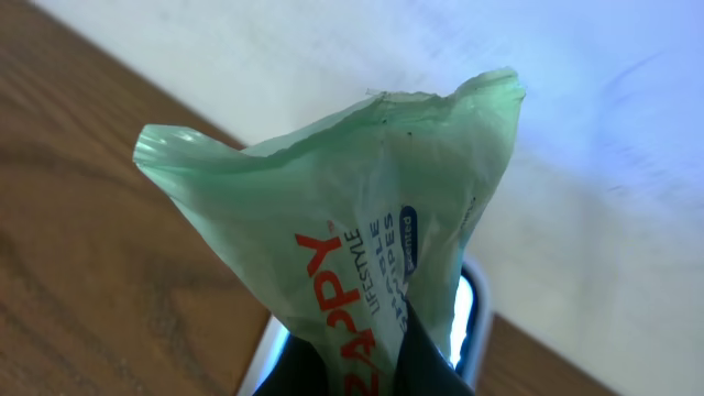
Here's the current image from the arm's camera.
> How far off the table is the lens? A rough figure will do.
It's 207 mm up.
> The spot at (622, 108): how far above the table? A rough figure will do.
Its height is 156 mm.
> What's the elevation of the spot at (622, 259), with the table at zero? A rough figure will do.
Its height is 102 mm.
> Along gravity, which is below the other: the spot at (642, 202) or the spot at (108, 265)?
The spot at (108, 265) is lower.
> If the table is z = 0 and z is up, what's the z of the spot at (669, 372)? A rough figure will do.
Its height is 56 mm.
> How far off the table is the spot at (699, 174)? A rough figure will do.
It's 153 mm up.
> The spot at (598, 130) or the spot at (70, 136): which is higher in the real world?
It's the spot at (598, 130).
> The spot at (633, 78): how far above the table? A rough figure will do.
Its height is 166 mm.
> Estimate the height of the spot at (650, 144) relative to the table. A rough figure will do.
Its height is 152 mm.
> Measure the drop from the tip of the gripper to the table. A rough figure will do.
I'd estimate 115 mm.
